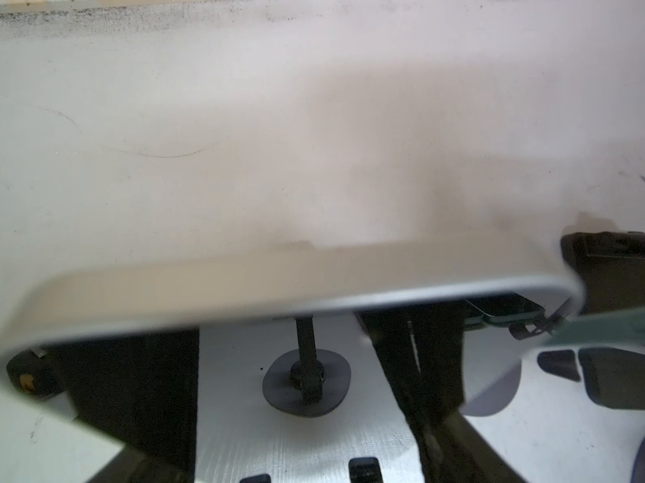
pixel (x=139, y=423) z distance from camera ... 5.8 cm
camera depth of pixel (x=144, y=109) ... 21.2 cm
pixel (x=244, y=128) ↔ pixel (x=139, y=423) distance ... 20.3 cm
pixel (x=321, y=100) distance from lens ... 23.0 cm
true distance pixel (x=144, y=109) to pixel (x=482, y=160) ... 28.1 cm
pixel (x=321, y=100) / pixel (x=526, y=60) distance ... 20.1 cm
